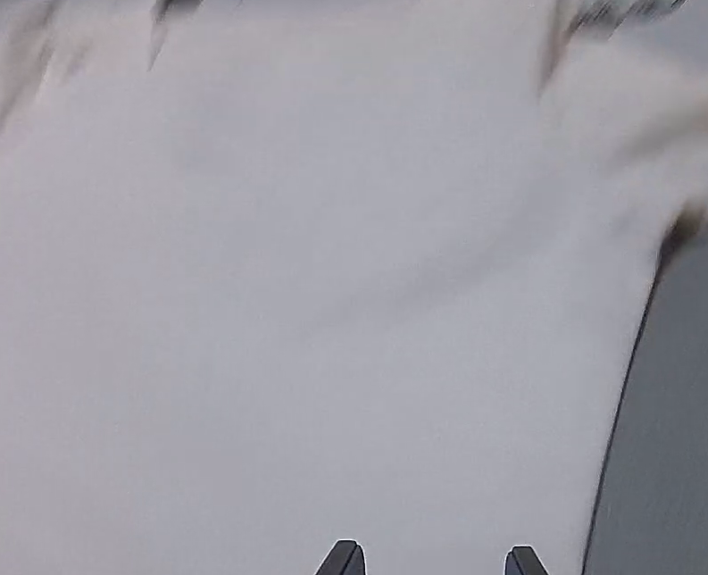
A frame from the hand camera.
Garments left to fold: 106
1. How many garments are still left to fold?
There are 106 garments left to fold.
2. distance from camera to the spot at x=675, y=540? A rough figure will do.
21 cm
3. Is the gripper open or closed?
The gripper is open, with a clear gap between its fingertips.
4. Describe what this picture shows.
A large piece of pale, whitish fabric fills most of the view, with a grey surface at the right and two dark gripper fingertips at the bottom edge.
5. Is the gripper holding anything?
Nothing can be seen held between the gripper's two fingertips.
6. How much more depth does the spot seen at x=227, y=342 have than the spot at x=293, y=562? A rough figure will do.
6 cm
